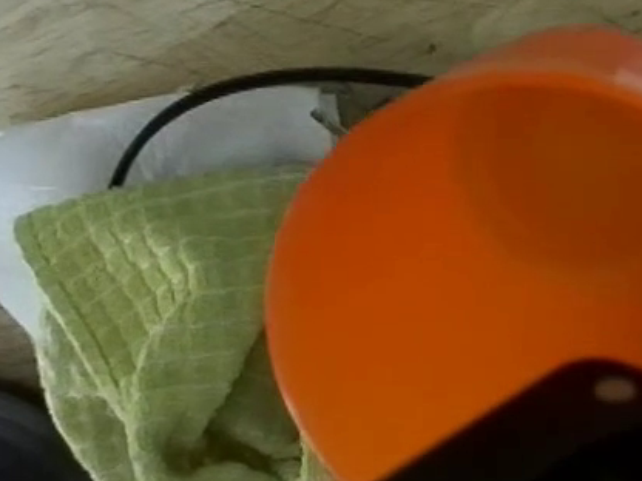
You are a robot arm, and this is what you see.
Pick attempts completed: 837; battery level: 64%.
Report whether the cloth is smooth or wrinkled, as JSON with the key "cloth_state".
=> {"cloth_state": "wrinkled"}
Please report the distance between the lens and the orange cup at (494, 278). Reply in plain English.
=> From the lens, the orange cup at (494, 278) is about 21.5 centimetres away.
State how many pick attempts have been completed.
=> 837 pick attempts
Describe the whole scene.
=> A large, smooth orange object, like a cup or bowl, fills the right side of the view, with a dark shape at the lower right. To its left is a rumpled green cloth over a flat white item, on a light wood-like surface. A thin black curved cord or rim arcs above the cloth.
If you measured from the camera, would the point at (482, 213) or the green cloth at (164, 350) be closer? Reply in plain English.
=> Between the point at (482, 213) and the green cloth at (164, 350), the one more in the foreground is the point at (482, 213).
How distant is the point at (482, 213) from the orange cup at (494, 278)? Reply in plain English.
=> The distance of the orange cup at (494, 278) from the point at (482, 213) is about 1.3 centimetres.
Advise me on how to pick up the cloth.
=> Pinch a raised fold and lift.
